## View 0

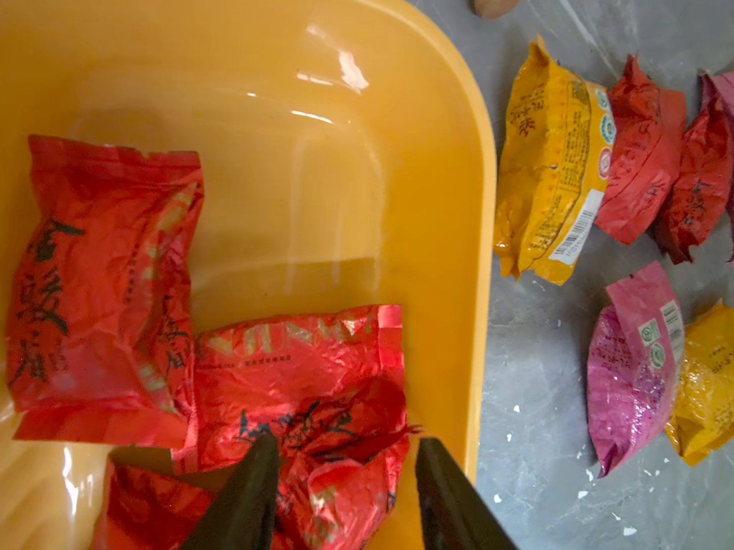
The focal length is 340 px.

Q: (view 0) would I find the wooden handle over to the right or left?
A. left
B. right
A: B. right
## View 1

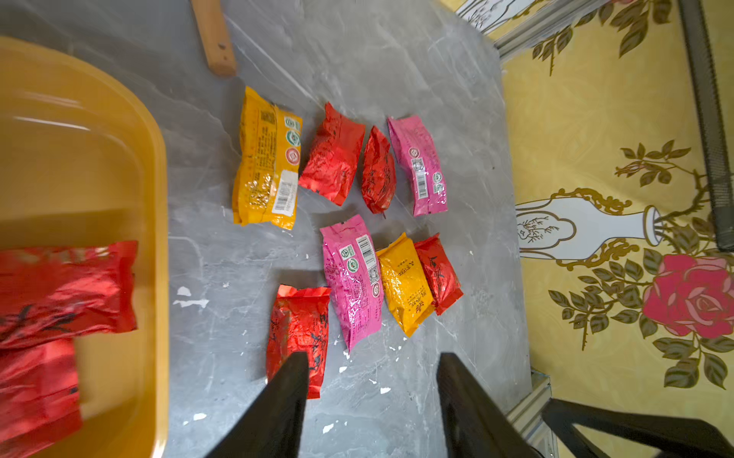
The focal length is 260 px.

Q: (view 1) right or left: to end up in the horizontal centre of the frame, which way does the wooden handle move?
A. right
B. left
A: A. right
